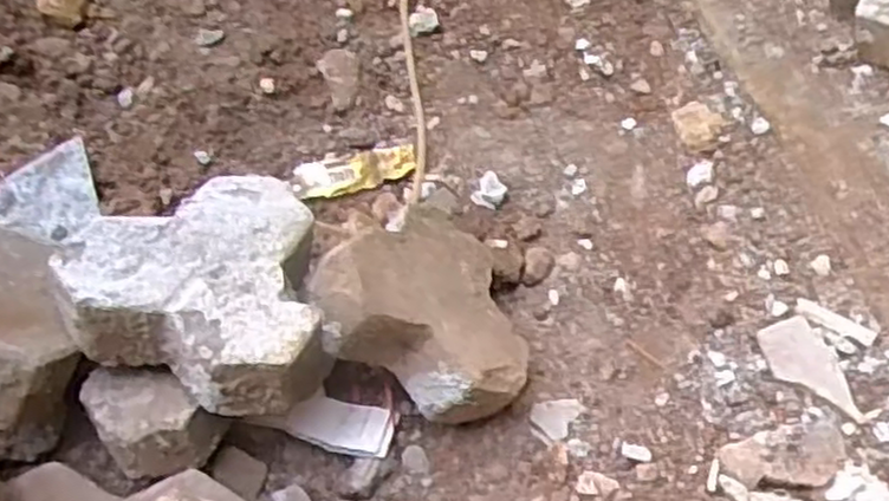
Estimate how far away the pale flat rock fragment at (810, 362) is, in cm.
80.8
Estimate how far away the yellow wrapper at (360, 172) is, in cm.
95.6
